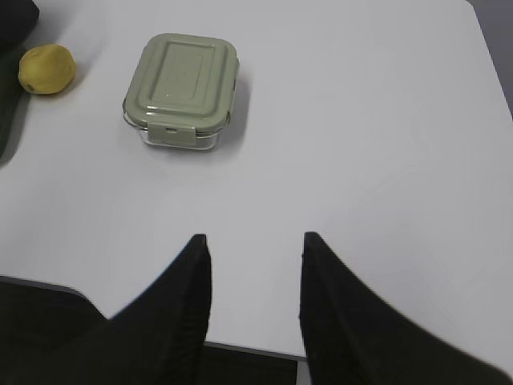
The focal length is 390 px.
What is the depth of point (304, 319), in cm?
10.9
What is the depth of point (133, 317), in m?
0.075
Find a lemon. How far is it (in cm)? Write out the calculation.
Location: (46, 66)
Opposite edges: (47, 45), (47, 93)
Apparent size = 93 − 45 = 48 px
Actual size ≈ 5.2 cm
Distance from the camera = focal length × actual size / apparent size = 390 × 5.2 / 48 = 42.2 cm
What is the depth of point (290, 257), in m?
0.365
